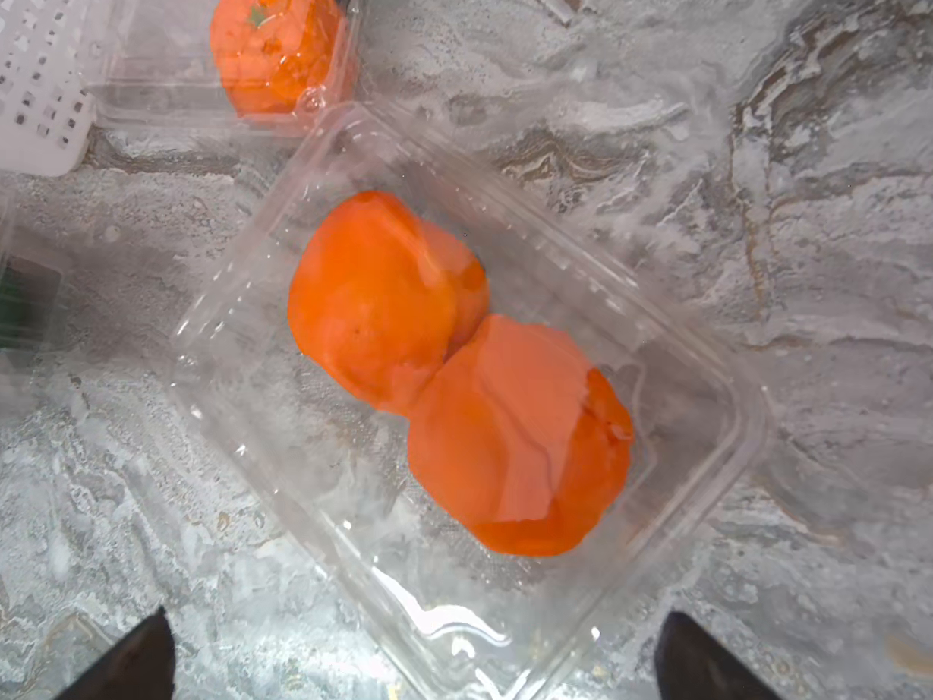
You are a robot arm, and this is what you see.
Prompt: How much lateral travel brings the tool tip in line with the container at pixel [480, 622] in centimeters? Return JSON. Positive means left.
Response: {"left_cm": -2.9}

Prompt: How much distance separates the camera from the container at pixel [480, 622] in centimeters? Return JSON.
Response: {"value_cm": 21.0}

